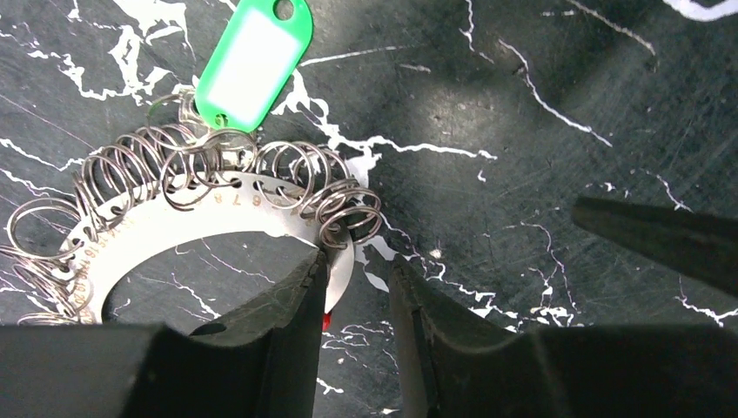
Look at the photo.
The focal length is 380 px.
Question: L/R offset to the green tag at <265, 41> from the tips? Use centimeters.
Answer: left: 2.7 cm

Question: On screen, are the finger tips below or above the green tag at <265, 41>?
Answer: below

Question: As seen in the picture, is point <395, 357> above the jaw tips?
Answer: no

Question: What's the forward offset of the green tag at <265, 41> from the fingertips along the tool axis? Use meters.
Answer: 0.031 m

